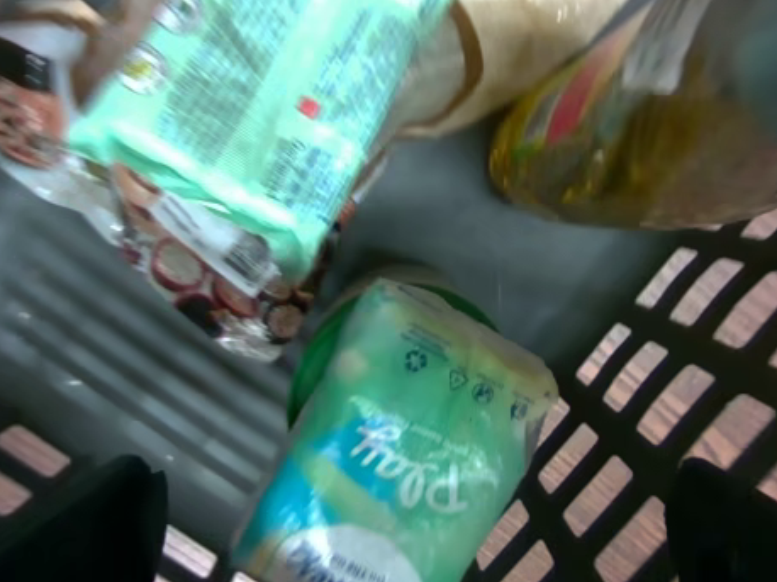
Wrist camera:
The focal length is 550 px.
Suppose a camera move to centre the PanTree snack pouch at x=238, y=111 is too small. Which side of centre will the PanTree snack pouch still be on, left or right?
Answer:
left
Could the gripper sweep through the whole right half of the photo and hit the PanTree snack pouch?
Answer:
no
